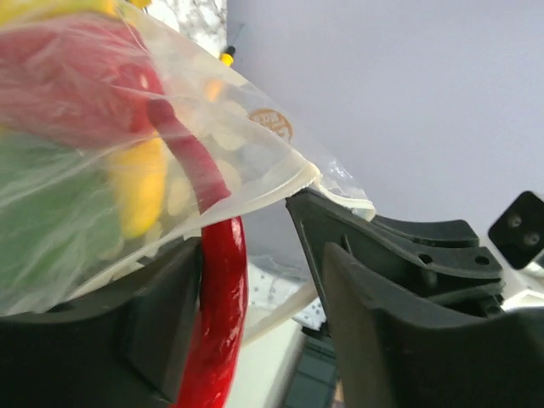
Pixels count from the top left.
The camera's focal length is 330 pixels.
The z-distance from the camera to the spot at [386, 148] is 22.1 inches.
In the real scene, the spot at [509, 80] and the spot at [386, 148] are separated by 7.4 inches, point to point.
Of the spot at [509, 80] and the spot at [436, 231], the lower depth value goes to the spot at [436, 231].
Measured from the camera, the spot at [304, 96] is 22.1 inches away.
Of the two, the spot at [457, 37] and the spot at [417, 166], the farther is the spot at [417, 166].
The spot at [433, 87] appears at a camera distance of 19.1 inches.
